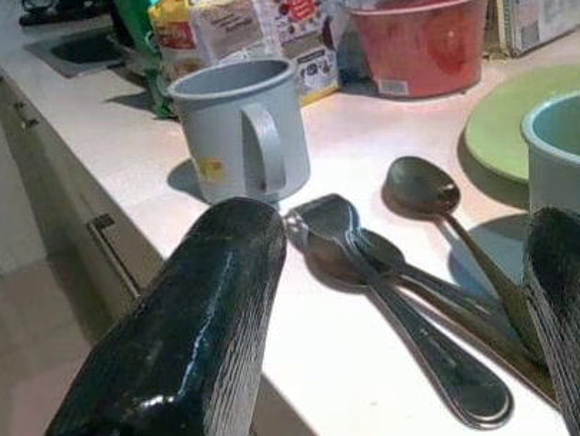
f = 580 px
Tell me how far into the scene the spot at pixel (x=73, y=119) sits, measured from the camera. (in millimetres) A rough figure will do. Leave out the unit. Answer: 664
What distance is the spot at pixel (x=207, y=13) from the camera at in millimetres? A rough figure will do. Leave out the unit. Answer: 475
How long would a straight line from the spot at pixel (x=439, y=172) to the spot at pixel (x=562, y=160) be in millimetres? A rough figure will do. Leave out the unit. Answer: 161
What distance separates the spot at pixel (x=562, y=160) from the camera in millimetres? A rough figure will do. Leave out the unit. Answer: 190
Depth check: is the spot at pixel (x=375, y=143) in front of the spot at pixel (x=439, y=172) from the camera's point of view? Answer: No.
